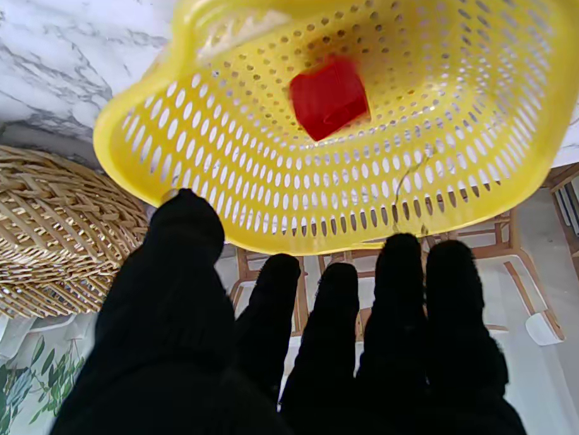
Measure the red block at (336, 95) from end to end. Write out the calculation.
Physical size: about 3.5 cm
Edges: (296, 113), (362, 84)
Size in pixels = sqrt((362 - 296)^2 + (113 - 84)^2) = 72 px
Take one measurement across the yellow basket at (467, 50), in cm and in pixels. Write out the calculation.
Physical size: about 15.2 cm
Edges: (98, 118), (569, 118)
Size in pixels = 569 - 98 = 471 px
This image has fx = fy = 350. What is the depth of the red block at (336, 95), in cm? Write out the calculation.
Depth = focal length * physical size / size in pixels = 350 * 3.5 / 72 = 17.0 cm
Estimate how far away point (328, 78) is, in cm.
16.3
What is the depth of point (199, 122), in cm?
16.9
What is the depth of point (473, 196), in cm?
19.0
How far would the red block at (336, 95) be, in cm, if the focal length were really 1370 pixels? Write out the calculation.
Depth = focal length * physical size / size in pixels = 1370 * 3.5 / 72 = 66.6 cm
